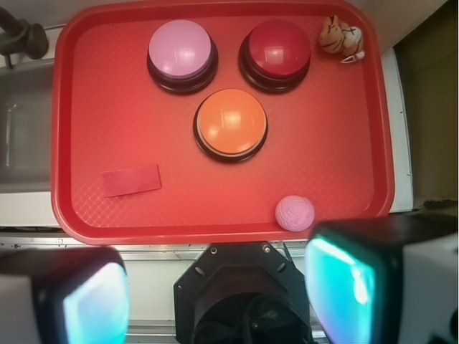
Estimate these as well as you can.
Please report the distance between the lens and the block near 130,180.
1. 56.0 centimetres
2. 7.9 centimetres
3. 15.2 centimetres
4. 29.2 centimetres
4

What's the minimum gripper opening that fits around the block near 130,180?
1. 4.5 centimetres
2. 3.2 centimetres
2

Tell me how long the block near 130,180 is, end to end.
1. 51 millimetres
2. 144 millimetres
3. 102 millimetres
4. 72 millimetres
4

